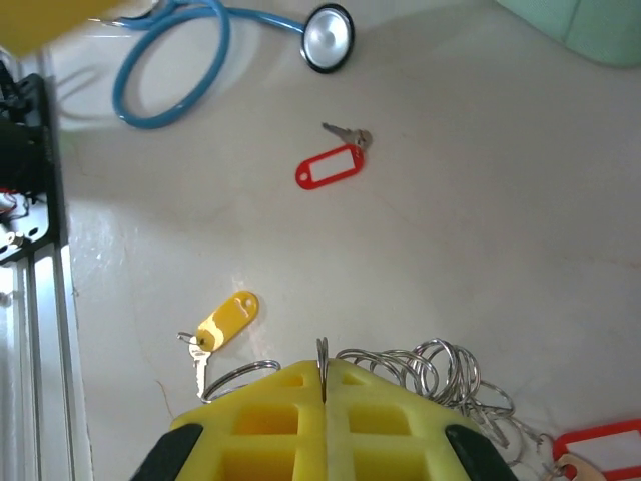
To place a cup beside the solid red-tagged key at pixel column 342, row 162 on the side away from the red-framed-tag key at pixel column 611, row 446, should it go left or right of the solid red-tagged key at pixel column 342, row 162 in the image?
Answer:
left
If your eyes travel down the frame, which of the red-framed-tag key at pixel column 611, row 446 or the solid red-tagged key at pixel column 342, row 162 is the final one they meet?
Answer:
the red-framed-tag key
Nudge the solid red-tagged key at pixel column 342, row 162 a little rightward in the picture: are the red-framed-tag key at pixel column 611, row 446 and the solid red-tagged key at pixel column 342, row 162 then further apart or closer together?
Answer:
closer together
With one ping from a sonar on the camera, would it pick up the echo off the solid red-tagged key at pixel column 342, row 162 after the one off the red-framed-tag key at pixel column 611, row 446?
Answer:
yes
